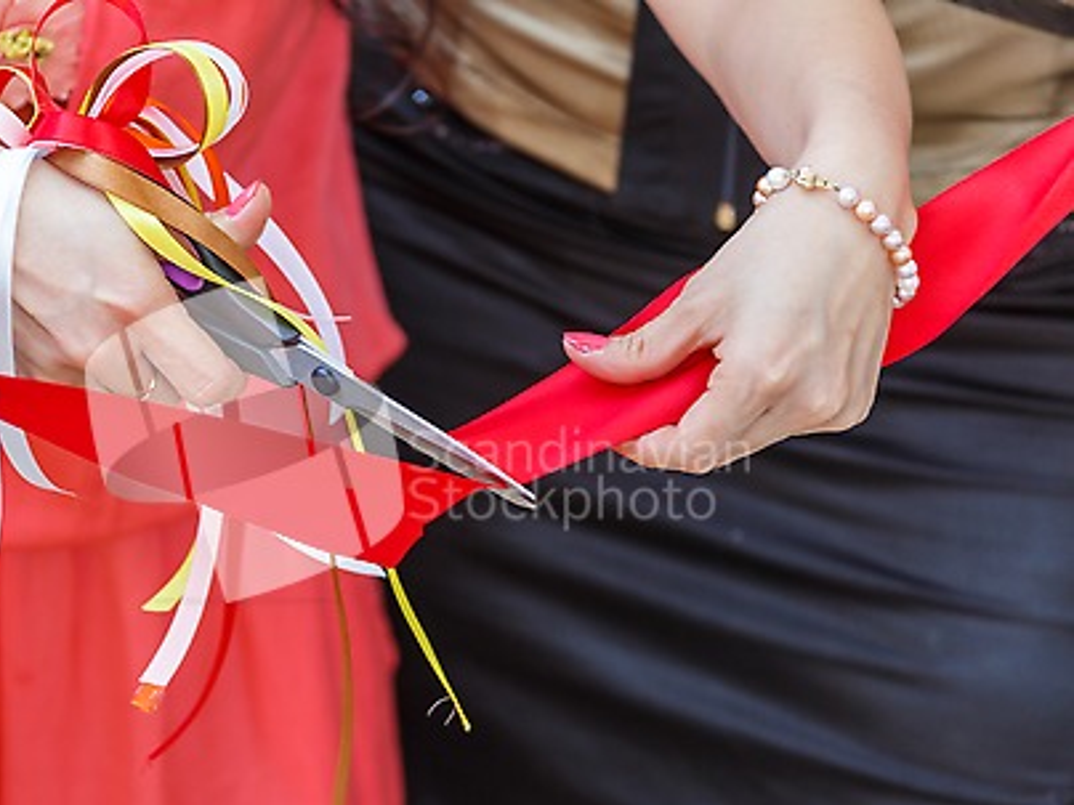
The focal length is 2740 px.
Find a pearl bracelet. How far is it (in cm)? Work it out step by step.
Location: (859, 211)
Edge pixels: (777, 166), (921, 277)
Size in pixels = √((921 - 777)² + (277 - 166)²) = 182 px
Actual size ≈ 6.6 cm
Depth = focal length × actual size / size in pixels = 2740 × 6.6 / 182 = 99.4 cm
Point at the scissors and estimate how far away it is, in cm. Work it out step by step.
Location: (322, 373)
Edge pixels: (166, 272), (533, 508)
Size in pixels = √((533 - 166)² + (508 - 272)²) = 436 px
Actual size ≈ 14.5 cm
Depth = focal length × actual size / size in pixels = 2740 × 14.5 / 436 = 91.1 cm
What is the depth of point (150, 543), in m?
1.085
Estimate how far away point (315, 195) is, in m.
1.151
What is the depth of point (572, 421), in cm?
100.2
